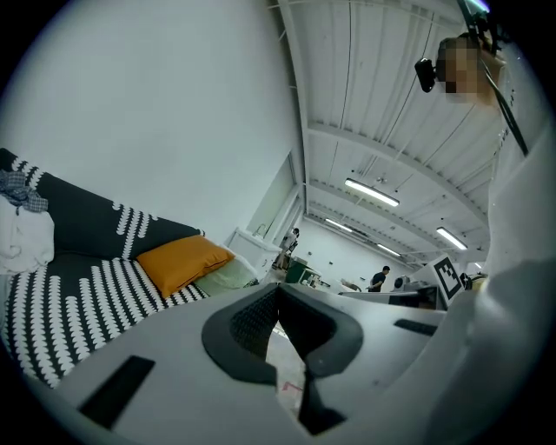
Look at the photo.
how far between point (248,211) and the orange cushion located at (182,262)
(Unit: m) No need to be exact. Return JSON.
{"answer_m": 1.3}
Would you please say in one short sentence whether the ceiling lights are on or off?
The ceiling lights are on.
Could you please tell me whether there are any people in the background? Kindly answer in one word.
Yes
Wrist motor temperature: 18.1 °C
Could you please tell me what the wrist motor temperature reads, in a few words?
It reads 18.1 °C.
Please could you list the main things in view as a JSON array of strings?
["sofa with black and white patterned cover", "orange cushion", "pale green cushion", "gripper", "people", "ceiling lights", "black and white square marker", "white wall"]
